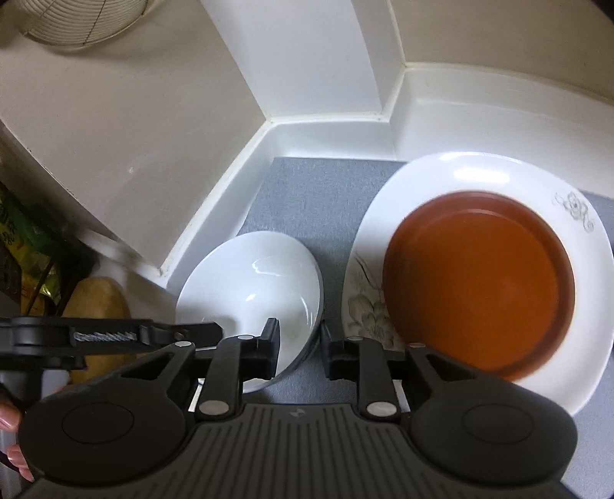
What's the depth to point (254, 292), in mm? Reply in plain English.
Looking through the camera, point (254, 292) is about 200 mm away.
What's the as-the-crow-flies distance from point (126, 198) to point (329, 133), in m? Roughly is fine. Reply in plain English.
distance from point (126, 198) to point (329, 133) is roughly 0.22 m
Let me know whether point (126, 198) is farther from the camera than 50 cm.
no
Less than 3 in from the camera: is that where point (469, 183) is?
no
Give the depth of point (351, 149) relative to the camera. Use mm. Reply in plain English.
From the lens, point (351, 149) is about 292 mm away.
